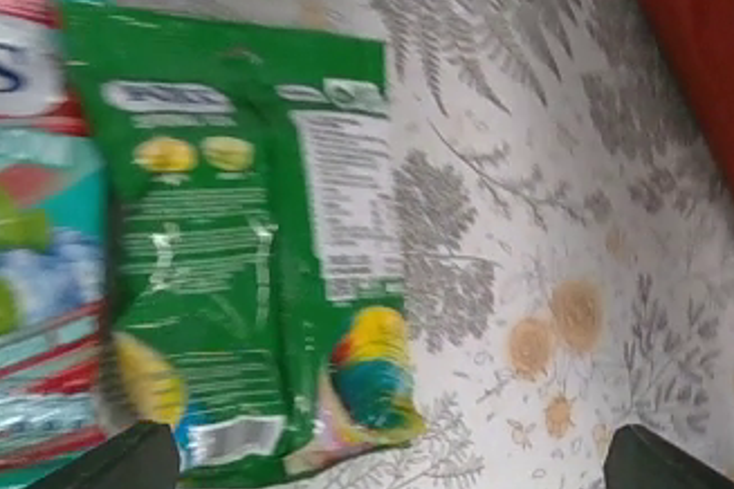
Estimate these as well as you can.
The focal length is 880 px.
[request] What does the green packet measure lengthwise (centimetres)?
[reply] Maybe 16.6 cm.
